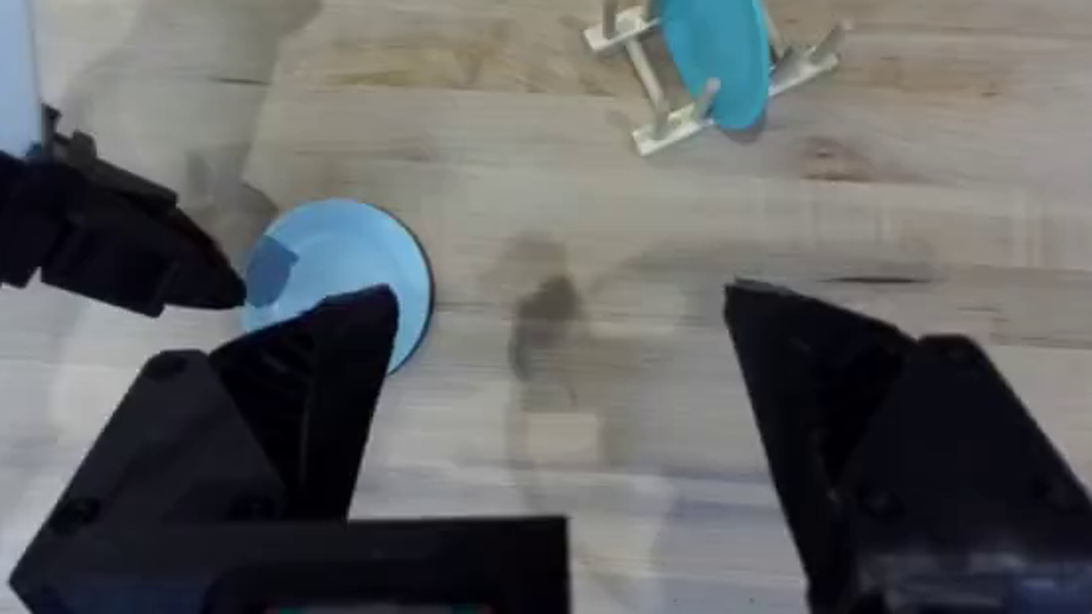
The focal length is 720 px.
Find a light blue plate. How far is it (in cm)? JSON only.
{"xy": [354, 273], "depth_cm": 43.5}
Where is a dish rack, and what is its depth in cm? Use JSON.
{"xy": [650, 70], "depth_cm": 43.1}
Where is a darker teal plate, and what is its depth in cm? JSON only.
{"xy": [709, 10], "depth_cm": 36.4}
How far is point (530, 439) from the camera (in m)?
0.427
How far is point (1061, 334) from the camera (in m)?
0.417
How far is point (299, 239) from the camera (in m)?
0.437
